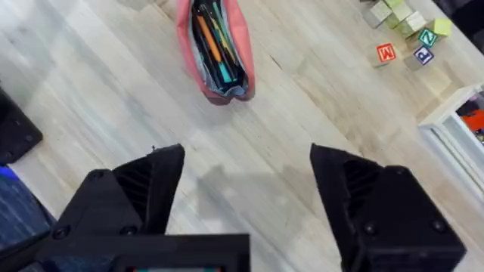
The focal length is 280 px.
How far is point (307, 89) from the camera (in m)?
0.496
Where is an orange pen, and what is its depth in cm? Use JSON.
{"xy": [206, 30], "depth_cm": 44.9}
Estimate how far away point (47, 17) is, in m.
0.474
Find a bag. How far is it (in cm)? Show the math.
Position in the image: (221, 69)
Edges: (184, 55), (250, 44)
Apparent span = √((250 - 184)² + (55 - 44)²) = 67 px
Actual span ≈ 10.1 cm
Depth = focal length · actual span / apparent span = 280 · 10.1 / 67 = 42.2 cm
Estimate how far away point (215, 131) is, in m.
0.477
